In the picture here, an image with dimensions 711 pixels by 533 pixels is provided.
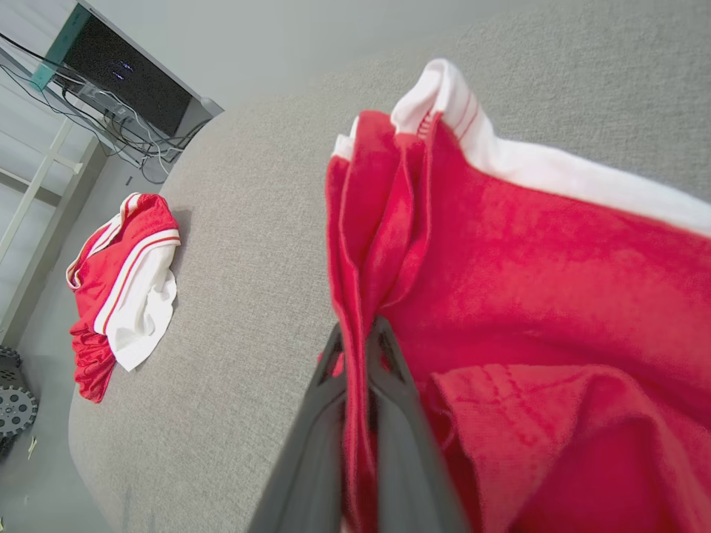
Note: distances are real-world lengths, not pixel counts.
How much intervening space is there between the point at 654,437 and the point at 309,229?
0.690 feet

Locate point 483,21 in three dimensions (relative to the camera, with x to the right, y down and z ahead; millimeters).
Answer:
(90, -173, 266)

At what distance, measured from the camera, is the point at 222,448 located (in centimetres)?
22.2

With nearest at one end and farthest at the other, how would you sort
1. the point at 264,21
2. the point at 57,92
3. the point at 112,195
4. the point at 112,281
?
the point at 112,281
the point at 264,21
the point at 57,92
the point at 112,195

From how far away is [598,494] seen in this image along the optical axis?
0.336ft

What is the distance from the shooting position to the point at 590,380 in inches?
4.45

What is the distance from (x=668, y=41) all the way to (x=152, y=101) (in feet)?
5.34

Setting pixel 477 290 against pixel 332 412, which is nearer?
pixel 332 412

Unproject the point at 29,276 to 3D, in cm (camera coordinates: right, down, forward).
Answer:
(-167.7, 5.0, 182.4)

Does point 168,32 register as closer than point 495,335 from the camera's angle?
No

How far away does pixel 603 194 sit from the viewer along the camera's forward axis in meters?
0.13

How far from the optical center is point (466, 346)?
0.13 meters

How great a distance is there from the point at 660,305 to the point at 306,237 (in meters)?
0.19

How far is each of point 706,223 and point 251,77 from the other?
84.0 cm

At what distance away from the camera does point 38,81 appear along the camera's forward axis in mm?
1206

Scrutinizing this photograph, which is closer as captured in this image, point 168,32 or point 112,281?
point 112,281

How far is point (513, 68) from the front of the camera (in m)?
0.22

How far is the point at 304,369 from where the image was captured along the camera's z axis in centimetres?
20.4

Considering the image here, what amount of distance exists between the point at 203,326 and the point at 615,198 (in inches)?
10.81

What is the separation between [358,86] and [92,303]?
366 mm

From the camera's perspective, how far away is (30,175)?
187.6 centimetres

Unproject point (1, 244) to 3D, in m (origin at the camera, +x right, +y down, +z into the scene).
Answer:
(-1.798, -0.113, 1.803)

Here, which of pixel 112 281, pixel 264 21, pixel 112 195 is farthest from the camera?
pixel 112 195
